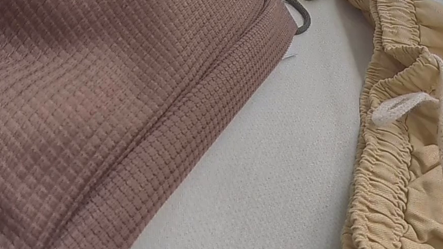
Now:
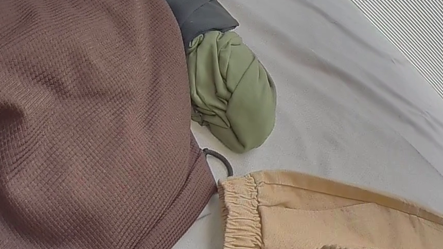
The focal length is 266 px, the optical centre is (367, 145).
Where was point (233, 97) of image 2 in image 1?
out of view
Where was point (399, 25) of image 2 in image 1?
out of view
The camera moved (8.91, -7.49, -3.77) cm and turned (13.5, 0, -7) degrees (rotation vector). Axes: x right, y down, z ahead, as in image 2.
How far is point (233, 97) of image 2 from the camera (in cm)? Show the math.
Same point in image 1: out of view, so can't triangulate
Estimated depth ≈ 22.9 cm
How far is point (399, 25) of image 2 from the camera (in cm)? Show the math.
Same point in image 1: out of view, so can't triangulate
Estimated depth ≈ 115.5 cm
